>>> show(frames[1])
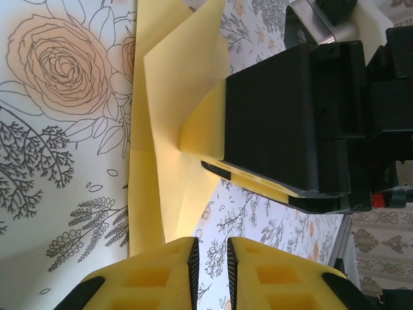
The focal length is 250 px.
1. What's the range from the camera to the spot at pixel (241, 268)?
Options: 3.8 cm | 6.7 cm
6.7 cm
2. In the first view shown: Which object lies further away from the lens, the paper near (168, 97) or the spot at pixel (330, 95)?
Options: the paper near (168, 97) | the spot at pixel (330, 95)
the paper near (168, 97)
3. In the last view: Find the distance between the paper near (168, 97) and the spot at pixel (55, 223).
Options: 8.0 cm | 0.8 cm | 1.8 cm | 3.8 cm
8.0 cm
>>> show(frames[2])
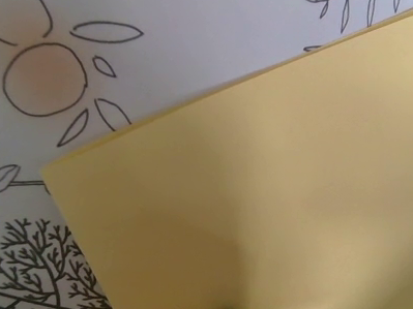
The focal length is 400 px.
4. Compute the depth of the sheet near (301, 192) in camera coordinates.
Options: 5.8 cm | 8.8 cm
8.8 cm
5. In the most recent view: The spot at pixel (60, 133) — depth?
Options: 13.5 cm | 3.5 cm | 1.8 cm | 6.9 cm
6.9 cm
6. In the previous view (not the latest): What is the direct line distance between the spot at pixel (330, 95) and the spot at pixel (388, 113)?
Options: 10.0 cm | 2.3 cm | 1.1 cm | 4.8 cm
2.3 cm
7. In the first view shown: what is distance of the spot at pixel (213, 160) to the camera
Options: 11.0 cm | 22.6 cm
11.0 cm
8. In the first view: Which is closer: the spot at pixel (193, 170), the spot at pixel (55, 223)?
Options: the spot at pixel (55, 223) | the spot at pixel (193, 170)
the spot at pixel (55, 223)
